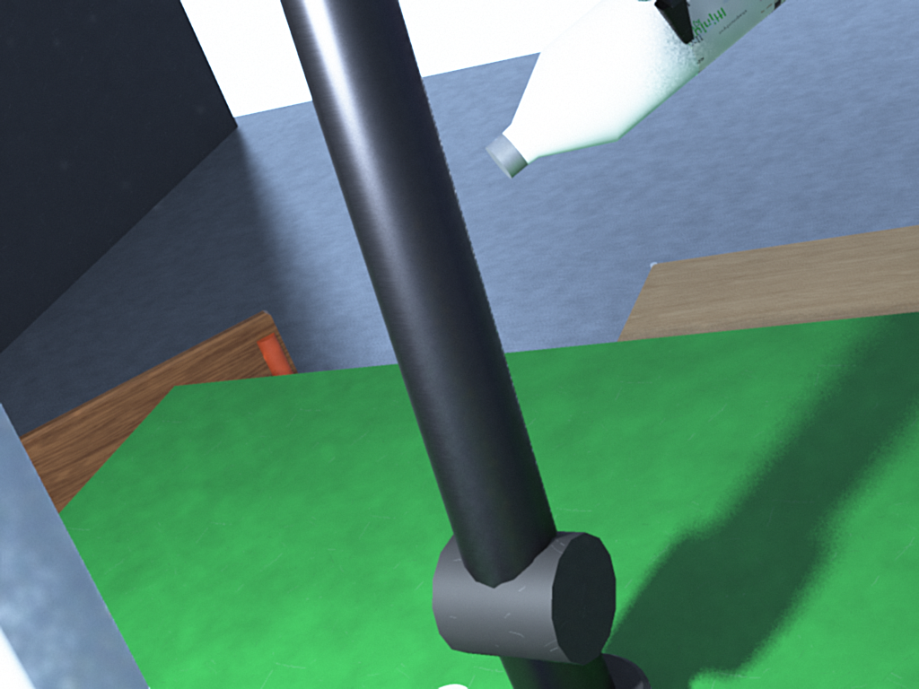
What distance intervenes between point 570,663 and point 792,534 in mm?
268

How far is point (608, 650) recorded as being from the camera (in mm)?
1046

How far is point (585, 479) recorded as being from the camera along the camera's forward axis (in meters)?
1.242

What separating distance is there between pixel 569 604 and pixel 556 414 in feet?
1.576

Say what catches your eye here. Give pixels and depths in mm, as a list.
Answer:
- bottle [616, 74]: 1054 mm

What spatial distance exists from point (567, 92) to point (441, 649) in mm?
424

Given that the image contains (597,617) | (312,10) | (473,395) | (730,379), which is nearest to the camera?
(312,10)

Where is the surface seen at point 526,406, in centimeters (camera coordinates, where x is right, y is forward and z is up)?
(6.2, 138.0, -5.8)

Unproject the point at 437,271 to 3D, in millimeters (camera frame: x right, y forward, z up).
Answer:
(-12, 812, 40)

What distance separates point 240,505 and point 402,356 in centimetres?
61.3

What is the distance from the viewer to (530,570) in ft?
2.875

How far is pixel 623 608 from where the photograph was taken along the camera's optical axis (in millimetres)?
1080

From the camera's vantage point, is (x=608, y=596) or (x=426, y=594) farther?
(x=426, y=594)

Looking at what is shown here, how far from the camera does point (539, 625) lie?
868 mm

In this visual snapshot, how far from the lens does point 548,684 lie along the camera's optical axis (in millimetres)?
912

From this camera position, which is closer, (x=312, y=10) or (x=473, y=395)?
(x=312, y=10)

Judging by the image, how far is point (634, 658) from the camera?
1029 millimetres

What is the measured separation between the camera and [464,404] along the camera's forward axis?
0.839 m
